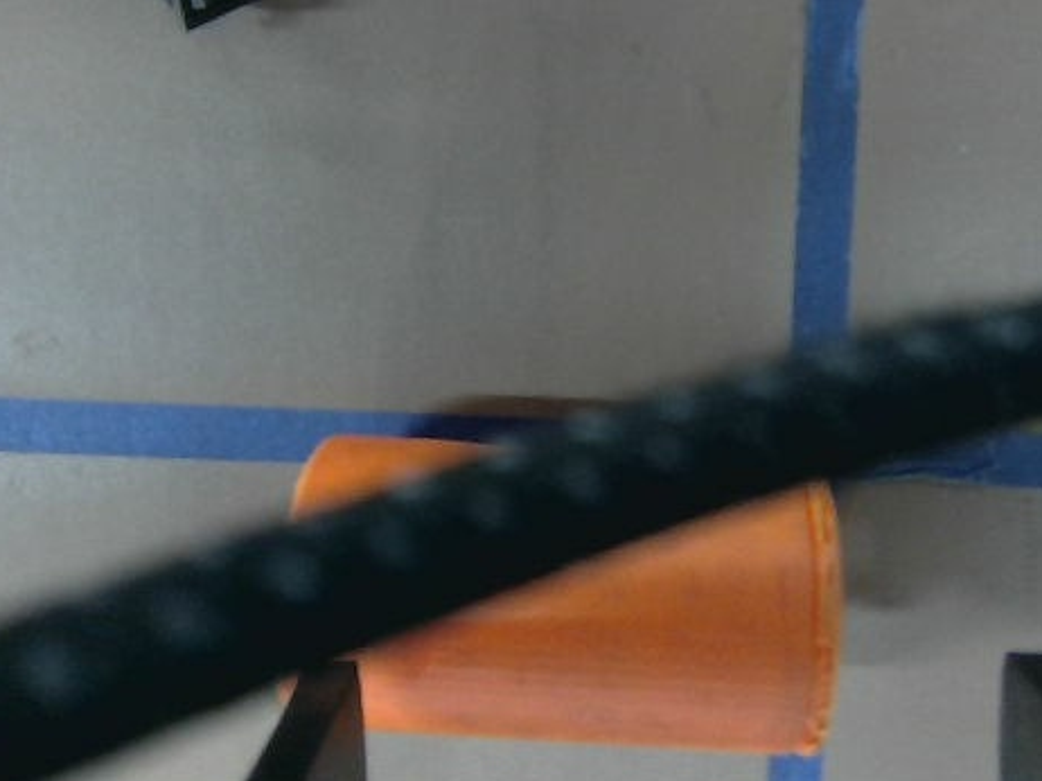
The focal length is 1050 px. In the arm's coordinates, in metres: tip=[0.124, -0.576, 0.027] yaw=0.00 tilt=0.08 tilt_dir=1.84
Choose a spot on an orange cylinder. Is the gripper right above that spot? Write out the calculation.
Orange cylinder: pixel (610, 633)
Spot straight below the gripper: (673, 684)
Error right in the picture ≈ -0.009 m
Error up in the picture ≈ 0.010 m
Picture right, in the arm's axes = (cos(yaw), sin(yaw)) = (cos(0.00), sin(0.00)) = (1.000, 0.000)
Picture up, in the arm's axes = (-sin(yaw), cos(yaw)) = (0.000, 1.000)
Move = error right × picture right + error up × picture up = -0.009 × (1.000, 0.000) + 0.010 × (0.000, 1.000) = (-0.009, 0.010) m
New position = tip + move = (0.124, -0.576) + (-0.009, 0.010) = (0.115, -0.566) m
Length of the move = √((-0.009)² + 0.010²) = 0.013 m
Lined up (within 0.02 m)? 0.013 < 0.02, so yes
